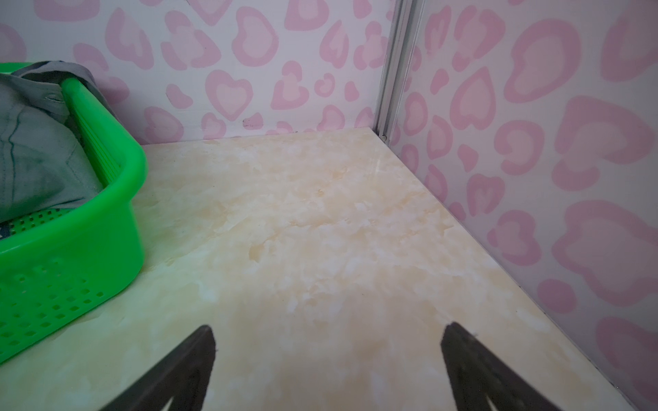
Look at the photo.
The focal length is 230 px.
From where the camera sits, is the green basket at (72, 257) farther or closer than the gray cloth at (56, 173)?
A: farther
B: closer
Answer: B
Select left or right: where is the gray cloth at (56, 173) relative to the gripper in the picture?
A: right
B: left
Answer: B
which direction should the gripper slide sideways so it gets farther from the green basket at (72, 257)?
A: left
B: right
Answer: B
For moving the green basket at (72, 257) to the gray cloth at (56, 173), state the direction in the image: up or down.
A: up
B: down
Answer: A
